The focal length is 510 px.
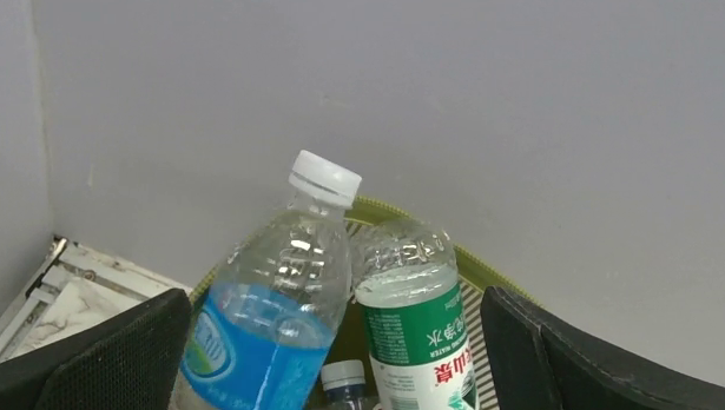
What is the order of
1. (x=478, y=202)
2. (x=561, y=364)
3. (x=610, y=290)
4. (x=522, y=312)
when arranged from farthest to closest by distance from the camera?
(x=610, y=290)
(x=478, y=202)
(x=522, y=312)
(x=561, y=364)

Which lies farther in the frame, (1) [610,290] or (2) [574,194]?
(1) [610,290]

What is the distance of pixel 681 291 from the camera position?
0.404m

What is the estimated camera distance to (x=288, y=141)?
38.4 cm

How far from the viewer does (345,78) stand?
1.106 ft

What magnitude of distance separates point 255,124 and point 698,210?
31.5 centimetres

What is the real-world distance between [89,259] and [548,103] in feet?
1.569

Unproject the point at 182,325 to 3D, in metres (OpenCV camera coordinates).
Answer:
(-0.051, 0.034, 0.142)

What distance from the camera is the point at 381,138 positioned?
0.363 metres

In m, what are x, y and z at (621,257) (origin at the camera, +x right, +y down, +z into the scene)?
(0.200, 0.041, 0.393)

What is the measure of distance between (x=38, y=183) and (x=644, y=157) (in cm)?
49.6

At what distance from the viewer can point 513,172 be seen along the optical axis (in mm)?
359

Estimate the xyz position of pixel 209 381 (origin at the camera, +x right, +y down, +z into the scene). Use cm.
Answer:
(-7.2, 8.3, 23.5)

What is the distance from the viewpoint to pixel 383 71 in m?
0.328

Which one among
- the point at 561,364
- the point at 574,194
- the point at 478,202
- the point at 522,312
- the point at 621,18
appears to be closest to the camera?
the point at 561,364

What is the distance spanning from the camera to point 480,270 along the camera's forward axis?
1.091 feet

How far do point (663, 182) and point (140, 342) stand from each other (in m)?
0.337

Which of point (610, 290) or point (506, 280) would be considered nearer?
point (506, 280)

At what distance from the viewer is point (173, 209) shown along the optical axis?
18.49 inches

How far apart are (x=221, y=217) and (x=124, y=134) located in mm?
105

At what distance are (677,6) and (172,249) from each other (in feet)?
1.498

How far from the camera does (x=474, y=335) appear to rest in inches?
14.02
